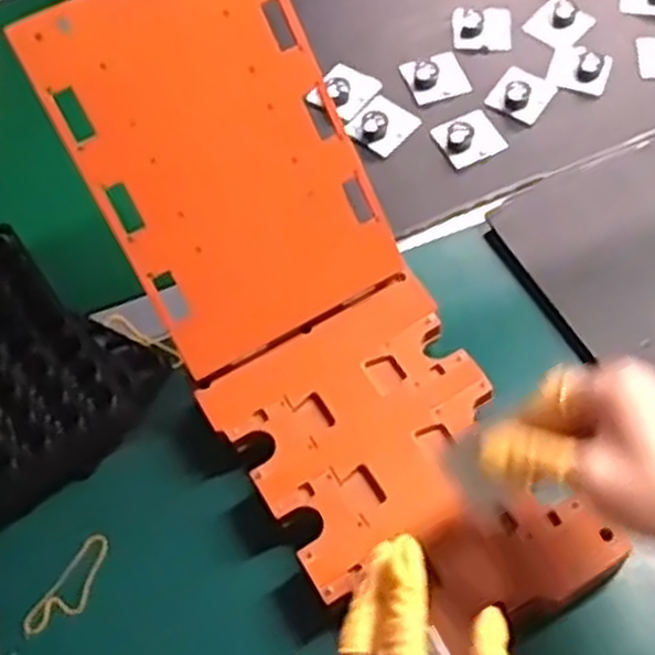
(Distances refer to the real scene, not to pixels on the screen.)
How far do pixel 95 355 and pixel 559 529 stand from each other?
32.3 centimetres

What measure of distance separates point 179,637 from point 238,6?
0.386 meters

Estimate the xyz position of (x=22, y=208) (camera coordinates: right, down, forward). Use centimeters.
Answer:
(-32.9, -12.9, 97.4)

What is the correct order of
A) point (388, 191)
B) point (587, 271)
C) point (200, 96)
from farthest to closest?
point (388, 191), point (587, 271), point (200, 96)

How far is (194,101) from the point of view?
53.5 cm

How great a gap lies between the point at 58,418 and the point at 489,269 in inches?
12.45

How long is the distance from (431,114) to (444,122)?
0.072 ft

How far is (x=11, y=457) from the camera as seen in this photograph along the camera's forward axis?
56.1 centimetres

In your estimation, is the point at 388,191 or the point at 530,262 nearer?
the point at 530,262

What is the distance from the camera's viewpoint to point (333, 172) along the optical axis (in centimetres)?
56.5

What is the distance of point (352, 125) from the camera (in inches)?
27.49

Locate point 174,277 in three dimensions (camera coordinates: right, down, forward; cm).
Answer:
(-9.5, -3.1, 55.3)

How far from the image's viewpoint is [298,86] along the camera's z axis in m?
0.549

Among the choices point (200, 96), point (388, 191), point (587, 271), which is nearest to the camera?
point (200, 96)

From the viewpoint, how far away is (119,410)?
581 millimetres

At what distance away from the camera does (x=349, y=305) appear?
585 mm

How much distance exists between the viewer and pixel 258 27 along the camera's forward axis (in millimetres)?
539

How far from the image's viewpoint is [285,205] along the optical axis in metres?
0.562

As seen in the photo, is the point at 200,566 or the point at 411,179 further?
the point at 411,179

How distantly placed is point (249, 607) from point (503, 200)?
0.348 m

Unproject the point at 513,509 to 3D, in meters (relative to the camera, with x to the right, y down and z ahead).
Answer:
(0.109, 0.107, 0.507)

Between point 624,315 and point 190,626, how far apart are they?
349 mm

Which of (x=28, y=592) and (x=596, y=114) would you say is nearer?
(x=28, y=592)
